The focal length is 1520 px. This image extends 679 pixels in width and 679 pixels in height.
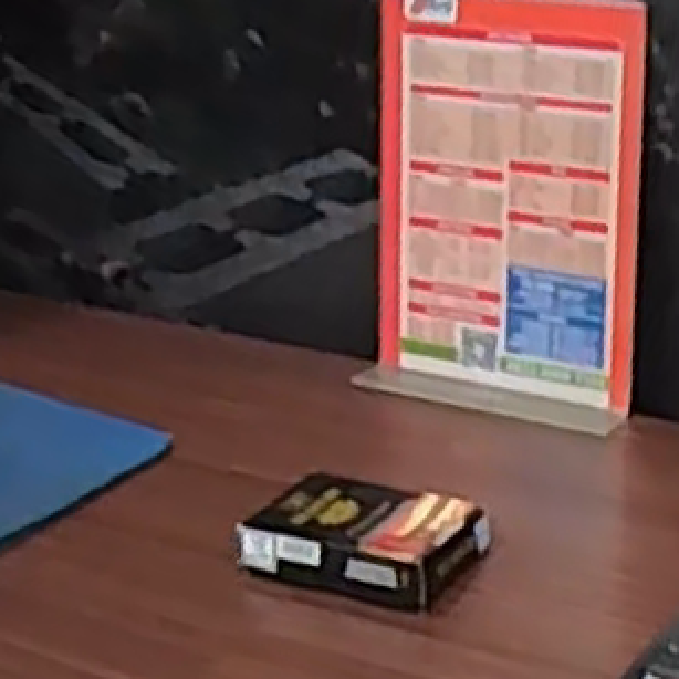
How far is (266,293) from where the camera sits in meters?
0.932

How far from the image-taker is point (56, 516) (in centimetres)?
73.7

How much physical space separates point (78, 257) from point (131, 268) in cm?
3.9

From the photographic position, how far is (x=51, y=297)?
40.40 inches

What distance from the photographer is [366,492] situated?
0.697 metres

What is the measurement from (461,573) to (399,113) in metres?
0.277

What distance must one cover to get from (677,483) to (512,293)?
0.139 m

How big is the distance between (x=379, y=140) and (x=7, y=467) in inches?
10.09

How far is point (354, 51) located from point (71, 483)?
271 millimetres

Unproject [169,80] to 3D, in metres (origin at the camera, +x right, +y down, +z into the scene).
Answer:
(-0.103, -0.156, 0.925)

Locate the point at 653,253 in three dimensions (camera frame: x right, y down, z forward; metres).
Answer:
(0.160, -0.044, 0.766)

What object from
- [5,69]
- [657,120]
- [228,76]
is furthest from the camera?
[5,69]

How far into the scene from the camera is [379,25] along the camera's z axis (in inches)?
31.98

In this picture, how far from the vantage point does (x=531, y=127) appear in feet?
2.534

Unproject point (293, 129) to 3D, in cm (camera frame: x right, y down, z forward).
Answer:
(-2.7, -12.1, 87.7)

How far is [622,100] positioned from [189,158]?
0.305m

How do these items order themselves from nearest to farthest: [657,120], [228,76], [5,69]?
[657,120] < [228,76] < [5,69]

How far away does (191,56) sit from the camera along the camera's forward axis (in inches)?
35.54

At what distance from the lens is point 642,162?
2.464 feet

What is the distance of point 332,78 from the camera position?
843 mm

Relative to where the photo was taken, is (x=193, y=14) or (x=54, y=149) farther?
(x=54, y=149)

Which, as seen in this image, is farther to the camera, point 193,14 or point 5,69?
point 5,69
